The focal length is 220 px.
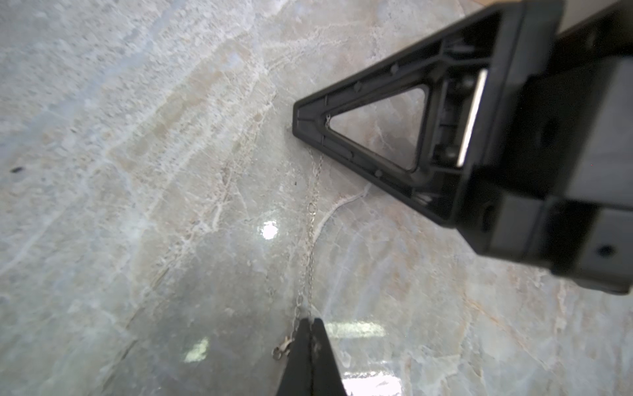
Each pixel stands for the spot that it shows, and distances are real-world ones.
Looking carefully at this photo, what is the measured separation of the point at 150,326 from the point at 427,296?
5.09 inches

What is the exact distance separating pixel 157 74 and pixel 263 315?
4.62 inches

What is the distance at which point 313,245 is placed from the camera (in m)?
0.109

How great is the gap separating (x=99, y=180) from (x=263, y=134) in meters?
0.071

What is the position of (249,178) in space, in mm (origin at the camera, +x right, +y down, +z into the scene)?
(-31, -11, 108)

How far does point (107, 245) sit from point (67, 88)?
0.219ft

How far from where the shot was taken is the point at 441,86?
0.076 meters

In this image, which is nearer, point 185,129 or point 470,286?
point 185,129

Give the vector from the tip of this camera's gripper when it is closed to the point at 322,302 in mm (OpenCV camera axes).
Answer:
(5, -6, 9)

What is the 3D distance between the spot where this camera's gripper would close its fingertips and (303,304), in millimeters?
10

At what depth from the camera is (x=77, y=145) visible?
91mm

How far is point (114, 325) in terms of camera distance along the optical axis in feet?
0.267

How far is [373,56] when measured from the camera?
15.2cm

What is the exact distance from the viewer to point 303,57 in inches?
5.28

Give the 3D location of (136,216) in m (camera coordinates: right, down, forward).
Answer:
(-0.072, 0.006, 0.091)

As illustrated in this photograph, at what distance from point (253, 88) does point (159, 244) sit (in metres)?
0.084

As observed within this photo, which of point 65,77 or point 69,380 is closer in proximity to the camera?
point 69,380

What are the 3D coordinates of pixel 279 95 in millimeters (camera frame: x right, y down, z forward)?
(-18, -55, 123)

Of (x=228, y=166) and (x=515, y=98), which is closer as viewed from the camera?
(x=515, y=98)

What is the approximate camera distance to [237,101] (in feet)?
0.378

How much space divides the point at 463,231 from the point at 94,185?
14.3 centimetres

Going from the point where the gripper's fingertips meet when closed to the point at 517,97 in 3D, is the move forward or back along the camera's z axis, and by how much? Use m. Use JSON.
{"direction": "back", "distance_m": 0.029}

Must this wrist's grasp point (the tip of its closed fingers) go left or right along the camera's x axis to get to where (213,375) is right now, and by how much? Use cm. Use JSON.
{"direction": "left", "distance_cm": 3.8}

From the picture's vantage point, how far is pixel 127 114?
99 mm

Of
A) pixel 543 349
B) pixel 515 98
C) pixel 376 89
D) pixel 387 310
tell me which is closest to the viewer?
pixel 515 98

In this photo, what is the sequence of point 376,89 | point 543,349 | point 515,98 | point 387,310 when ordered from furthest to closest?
point 543,349, point 387,310, point 376,89, point 515,98

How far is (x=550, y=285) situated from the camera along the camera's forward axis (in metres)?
0.149
